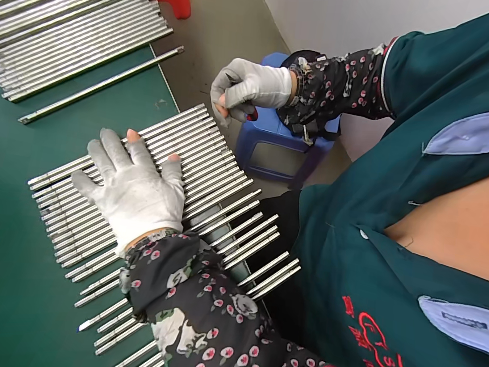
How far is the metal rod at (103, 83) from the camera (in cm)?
31.7
